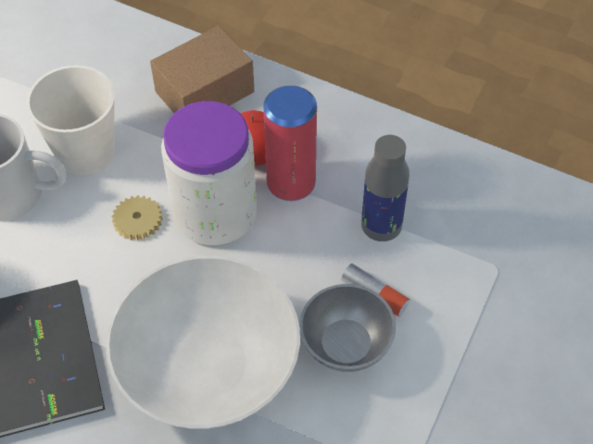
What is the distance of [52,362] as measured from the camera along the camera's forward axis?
1.025m

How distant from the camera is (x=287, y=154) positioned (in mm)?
1072

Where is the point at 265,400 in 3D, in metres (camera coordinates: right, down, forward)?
(-0.028, 0.160, 0.952)

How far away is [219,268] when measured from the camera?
104.4 centimetres

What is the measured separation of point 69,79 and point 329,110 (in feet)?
0.960

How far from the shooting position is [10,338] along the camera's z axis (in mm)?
1039

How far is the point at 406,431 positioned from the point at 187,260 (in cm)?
26.5

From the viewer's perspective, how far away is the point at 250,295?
3.427ft

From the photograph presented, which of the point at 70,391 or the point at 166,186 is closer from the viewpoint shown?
the point at 70,391

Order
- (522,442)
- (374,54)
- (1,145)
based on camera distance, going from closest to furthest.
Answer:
(522,442), (1,145), (374,54)

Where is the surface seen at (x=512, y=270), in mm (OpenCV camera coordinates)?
(223, 50, 1095)

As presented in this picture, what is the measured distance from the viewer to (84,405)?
0.999m

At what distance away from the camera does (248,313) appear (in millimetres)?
1048

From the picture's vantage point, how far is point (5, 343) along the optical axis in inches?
40.79

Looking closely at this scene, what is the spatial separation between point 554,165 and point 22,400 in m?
1.572

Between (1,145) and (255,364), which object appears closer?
(255,364)

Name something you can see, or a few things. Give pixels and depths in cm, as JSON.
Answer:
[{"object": "mug", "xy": [21, 172], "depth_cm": 109.0}, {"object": "bowl", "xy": [203, 341], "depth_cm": 104.5}]

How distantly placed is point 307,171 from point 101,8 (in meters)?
0.385
